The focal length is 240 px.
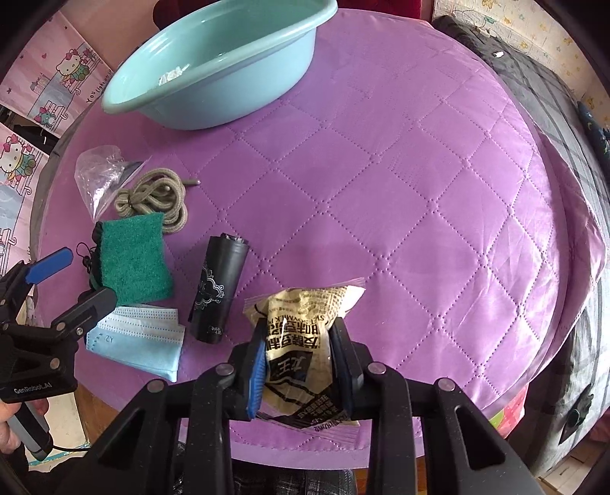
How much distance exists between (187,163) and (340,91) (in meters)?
0.174

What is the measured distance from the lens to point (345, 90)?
18.8cm

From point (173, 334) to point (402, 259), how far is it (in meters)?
0.187

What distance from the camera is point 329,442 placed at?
5.58 inches

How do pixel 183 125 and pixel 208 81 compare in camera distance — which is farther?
pixel 183 125

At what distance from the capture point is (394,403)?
5.9 centimetres

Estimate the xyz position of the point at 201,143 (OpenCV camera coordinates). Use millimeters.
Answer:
(-104, -127, 206)

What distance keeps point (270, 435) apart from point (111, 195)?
273mm

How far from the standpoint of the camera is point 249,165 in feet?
0.621

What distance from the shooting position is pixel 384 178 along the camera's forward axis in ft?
0.537

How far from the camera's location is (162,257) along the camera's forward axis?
182mm

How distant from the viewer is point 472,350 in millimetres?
132

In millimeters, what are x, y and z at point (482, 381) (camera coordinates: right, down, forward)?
(143, 93, 126)

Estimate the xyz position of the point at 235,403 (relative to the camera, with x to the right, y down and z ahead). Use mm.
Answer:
(-22, 47, 67)

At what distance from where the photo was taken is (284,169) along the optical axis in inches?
7.15

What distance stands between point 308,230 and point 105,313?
155mm

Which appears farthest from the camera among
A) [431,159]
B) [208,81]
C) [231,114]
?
[231,114]

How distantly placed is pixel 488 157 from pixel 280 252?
8.30 inches

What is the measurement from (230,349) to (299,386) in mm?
90

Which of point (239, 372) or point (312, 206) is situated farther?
point (312, 206)

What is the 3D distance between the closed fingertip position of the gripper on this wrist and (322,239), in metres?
0.066

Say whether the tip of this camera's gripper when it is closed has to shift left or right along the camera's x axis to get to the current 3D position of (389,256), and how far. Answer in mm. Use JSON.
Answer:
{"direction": "right", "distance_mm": 60}

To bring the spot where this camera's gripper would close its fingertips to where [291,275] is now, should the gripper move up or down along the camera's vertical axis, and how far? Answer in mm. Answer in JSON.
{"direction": "up", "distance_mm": 28}

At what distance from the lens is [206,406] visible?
0.194ft

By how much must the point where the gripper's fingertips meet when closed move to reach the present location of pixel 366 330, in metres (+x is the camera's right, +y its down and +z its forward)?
(0.043, 0.008, 0.020)

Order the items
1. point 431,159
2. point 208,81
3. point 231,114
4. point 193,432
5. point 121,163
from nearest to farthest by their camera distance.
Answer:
point 193,432, point 208,81, point 431,159, point 231,114, point 121,163

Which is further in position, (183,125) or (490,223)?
(183,125)
